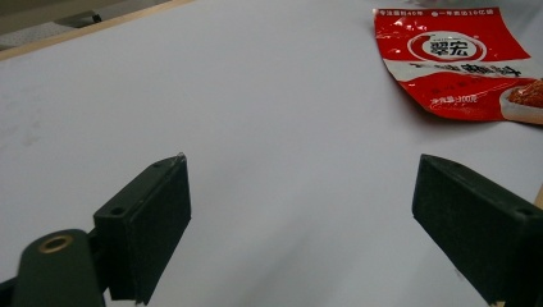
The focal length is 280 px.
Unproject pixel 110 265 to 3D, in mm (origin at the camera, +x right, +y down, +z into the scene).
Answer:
(-38, 26, 65)

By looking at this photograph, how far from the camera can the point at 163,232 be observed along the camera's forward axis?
79 mm

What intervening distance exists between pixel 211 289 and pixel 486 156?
0.728 ft

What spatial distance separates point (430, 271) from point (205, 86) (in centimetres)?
24.8

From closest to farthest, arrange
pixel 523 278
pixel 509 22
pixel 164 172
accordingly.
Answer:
1. pixel 523 278
2. pixel 164 172
3. pixel 509 22

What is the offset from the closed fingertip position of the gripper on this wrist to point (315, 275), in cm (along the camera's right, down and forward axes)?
(1.5, 6.2, 4.5)

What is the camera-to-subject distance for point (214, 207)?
0.19 metres

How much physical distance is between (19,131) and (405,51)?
0.40 m

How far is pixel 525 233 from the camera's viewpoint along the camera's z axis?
2.38 inches

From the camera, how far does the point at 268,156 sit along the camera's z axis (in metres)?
0.22

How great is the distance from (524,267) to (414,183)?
0.15m

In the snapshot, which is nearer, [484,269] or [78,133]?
[484,269]

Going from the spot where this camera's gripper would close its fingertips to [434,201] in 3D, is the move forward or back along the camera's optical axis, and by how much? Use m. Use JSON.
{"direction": "back", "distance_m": 0.025}

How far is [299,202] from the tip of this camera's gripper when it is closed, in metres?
0.08

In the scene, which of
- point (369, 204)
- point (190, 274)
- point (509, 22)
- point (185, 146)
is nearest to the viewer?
point (190, 274)

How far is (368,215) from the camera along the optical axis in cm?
18.4

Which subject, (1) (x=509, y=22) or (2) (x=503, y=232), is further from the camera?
(1) (x=509, y=22)

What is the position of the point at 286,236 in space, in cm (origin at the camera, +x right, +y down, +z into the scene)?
(0.9, 5.2, 17.5)

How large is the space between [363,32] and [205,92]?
8.89 inches

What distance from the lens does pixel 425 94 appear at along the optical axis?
0.791 feet

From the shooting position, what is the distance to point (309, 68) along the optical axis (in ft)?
1.01

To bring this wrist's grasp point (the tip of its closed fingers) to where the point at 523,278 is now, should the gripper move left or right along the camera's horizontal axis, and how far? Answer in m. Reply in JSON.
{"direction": "right", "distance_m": 0.047}

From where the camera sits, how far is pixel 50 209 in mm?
192

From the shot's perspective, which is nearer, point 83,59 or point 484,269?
point 484,269

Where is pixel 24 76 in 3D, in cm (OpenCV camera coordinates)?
(-27.8, -8.7, 31.0)

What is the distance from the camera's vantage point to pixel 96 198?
0.648ft

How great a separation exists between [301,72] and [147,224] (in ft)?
0.86
